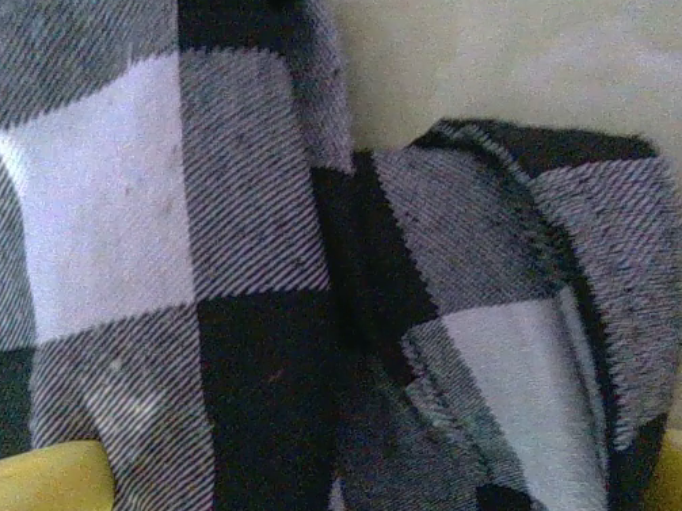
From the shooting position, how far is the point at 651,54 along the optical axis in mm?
84

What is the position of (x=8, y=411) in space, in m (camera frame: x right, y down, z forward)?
(-0.065, 0.031, 0.106)

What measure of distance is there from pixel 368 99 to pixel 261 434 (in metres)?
0.07

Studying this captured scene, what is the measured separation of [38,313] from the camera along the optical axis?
0.09 meters

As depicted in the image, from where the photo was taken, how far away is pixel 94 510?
0.09m

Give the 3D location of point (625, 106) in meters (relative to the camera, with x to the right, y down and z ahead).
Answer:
(0.048, -0.025, 0.087)

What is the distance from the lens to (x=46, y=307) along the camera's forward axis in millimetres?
91

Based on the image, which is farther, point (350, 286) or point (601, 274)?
point (350, 286)

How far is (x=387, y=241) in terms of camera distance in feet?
0.30

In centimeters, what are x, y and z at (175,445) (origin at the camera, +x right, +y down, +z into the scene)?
(-2.5, 2.9, 8.1)

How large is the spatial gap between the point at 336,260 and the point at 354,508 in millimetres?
51

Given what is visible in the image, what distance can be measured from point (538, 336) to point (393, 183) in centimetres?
3.5

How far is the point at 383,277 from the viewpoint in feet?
0.30

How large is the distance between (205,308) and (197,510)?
0.101 feet

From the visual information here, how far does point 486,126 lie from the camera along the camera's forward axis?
0.09 metres

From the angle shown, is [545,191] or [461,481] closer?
[545,191]

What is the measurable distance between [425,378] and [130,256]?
0.05 meters

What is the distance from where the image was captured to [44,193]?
0.09 metres

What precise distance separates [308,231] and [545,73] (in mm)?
51

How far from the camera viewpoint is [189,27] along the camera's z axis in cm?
8.5
